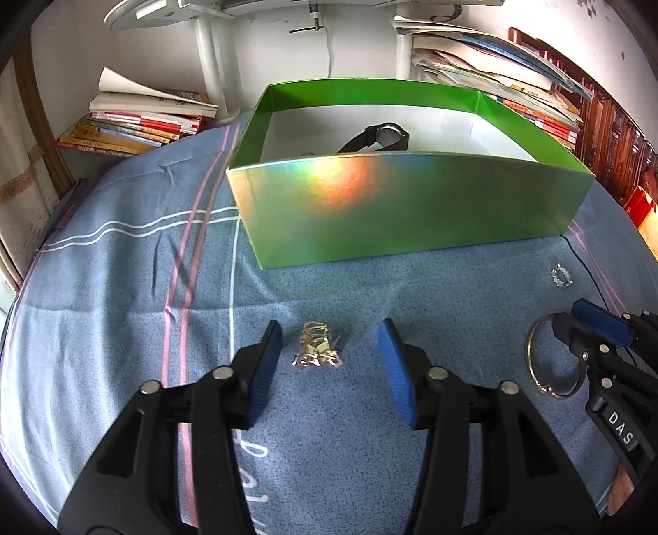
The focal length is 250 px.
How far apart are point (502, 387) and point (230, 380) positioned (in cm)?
9.3

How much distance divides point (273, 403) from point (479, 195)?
15.6cm

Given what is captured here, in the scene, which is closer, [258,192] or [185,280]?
[258,192]

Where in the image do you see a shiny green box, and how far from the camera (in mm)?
[403, 214], 131 mm

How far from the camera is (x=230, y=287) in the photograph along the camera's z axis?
14.9cm

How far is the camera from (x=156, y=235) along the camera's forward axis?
0.605 ft

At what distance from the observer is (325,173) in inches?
4.19

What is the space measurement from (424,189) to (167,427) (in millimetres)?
147

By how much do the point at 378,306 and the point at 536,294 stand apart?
119 millimetres

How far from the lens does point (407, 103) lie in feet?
0.830

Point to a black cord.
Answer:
[585, 267]

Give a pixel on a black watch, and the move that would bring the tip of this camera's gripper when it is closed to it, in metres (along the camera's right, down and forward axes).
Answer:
[381,138], offset (0.055, -0.163, 0.107)

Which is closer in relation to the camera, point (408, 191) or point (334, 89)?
point (408, 191)

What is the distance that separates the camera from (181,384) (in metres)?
0.108

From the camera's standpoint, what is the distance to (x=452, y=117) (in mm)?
265

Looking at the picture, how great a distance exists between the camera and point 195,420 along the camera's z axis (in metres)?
0.052

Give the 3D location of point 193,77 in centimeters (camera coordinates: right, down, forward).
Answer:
(-26.6, -36.1, 34.2)

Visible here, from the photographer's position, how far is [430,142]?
264mm

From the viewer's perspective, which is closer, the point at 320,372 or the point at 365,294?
the point at 320,372

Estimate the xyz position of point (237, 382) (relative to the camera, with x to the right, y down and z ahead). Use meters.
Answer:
(-0.031, 0.040, 0.073)

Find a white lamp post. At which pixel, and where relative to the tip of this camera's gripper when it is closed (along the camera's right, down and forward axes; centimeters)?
(210, 70), offset (-20.1, -35.9, 17.0)
